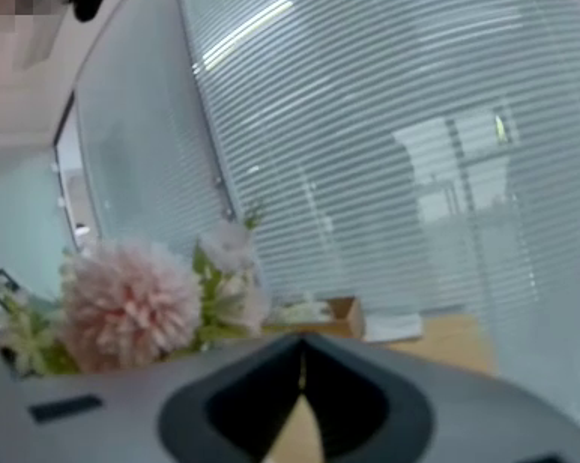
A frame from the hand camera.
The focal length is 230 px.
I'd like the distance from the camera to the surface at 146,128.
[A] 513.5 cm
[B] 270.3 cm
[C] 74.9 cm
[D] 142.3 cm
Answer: [C] 74.9 cm
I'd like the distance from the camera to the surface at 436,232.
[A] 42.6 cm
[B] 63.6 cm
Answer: [A] 42.6 cm
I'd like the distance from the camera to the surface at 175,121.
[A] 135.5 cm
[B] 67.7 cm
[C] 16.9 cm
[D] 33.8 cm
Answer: [B] 67.7 cm
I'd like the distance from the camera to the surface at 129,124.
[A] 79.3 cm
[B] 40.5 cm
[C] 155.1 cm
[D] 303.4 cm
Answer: [A] 79.3 cm
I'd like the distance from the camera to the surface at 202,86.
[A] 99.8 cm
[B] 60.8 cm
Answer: [B] 60.8 cm
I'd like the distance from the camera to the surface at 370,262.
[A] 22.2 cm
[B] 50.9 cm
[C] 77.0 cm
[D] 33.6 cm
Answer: [B] 50.9 cm
